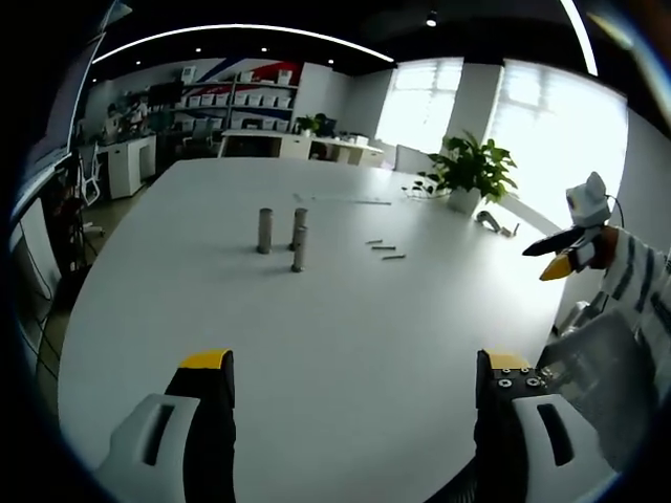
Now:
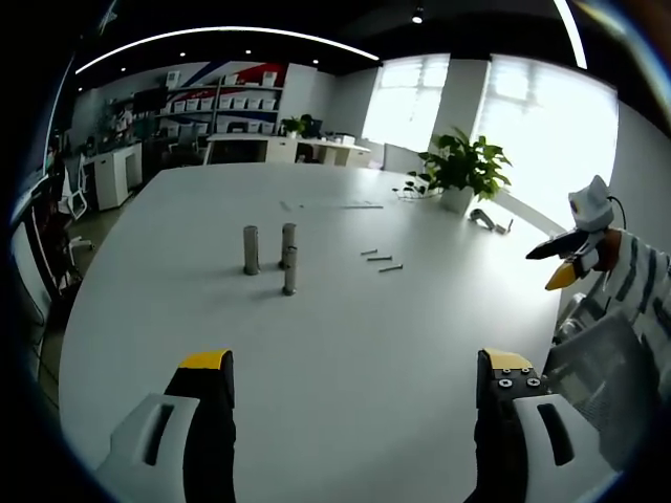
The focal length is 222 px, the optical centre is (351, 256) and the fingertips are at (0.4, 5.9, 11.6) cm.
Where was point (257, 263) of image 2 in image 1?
[269, 243]
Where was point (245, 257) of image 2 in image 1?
[259, 237]
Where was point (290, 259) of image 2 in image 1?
[301, 237]
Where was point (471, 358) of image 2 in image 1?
[472, 356]
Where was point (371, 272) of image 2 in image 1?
[376, 260]
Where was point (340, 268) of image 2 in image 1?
[347, 257]
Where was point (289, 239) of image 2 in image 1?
[301, 222]
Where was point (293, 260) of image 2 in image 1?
[303, 238]
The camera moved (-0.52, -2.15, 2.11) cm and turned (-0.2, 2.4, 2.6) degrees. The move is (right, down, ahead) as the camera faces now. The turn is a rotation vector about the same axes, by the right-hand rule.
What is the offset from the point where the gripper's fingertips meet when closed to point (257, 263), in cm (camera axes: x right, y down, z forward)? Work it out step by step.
Match in image 1: (269, 243)
Lens distortion: too large to triangulate
Depth by eye ≈ 28.4 cm
Right of the camera ≈ -12.8 cm
Down from the camera ≈ 1.0 cm
From the fingertips = (right, down, depth) − fingertips = (-12.8, 1.0, 28.4) − (0.4, 5.9, 11.6) = (-13.2, -4.9, 16.8) cm
Between the fingers? no
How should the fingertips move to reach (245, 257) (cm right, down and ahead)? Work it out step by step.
Match in image 1: (259, 237)
Lens distortion: small
With the camera's turn undone = (259, 237) rotated by (0.2, -2.4, -2.6) degrees = (247, 240)
Parallax in y = 240 − 257 = -17 px
Pixels from centre = 240 − 256 = -16 px
Depth = (focal length × move down − pixels from centre × move ahead) ÷ parallax = (222 × (-2.15) − (-16) × 2.11) ÷ (-17) = (-477.3 − (-33.76)) ÷ (-17) = -443.54 ÷ (-17) = 26.1 cm
Right of the camera ≈ -13.4 cm
Down from the camera ≈ 0.1 cm
From the fingertips = (right, down, depth) − fingertips = (-13.4, 0.1, 26.1) − (0.4, 5.9, 11.6) = (-13.8, -5.8, 14.5) cm
Between the fingers? no
